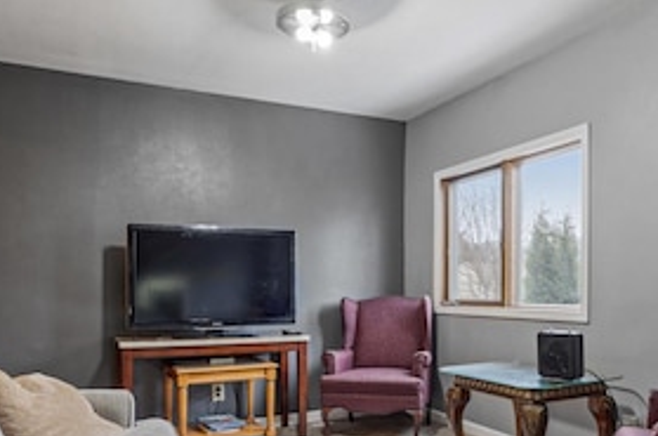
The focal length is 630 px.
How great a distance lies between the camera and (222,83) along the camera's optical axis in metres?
4.70

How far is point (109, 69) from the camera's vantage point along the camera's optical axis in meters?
4.46

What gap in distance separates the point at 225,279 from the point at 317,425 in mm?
1337

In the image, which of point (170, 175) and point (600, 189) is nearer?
point (600, 189)

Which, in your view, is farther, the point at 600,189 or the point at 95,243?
the point at 95,243

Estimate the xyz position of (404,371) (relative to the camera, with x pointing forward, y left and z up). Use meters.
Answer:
(4.54, -0.57, -1.17)

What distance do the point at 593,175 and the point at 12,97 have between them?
3.67m

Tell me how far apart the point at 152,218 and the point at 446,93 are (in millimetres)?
2346

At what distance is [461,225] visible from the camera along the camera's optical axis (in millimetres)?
4872

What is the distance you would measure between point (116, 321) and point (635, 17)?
3701mm

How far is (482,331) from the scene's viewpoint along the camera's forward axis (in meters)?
4.33

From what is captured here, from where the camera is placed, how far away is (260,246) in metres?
4.70

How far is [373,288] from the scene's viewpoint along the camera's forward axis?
5242 millimetres

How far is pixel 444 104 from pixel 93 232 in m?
2.76

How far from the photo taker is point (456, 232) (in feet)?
16.1

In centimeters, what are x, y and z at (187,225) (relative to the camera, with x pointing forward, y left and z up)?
(464, 101, -9)

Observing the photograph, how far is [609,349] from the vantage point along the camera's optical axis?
325 centimetres

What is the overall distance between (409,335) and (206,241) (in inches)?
65.5

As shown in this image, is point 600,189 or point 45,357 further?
point 45,357

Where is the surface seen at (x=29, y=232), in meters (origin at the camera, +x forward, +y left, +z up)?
(4.29, 1.97, -0.13)

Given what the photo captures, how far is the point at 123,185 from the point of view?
4573 mm
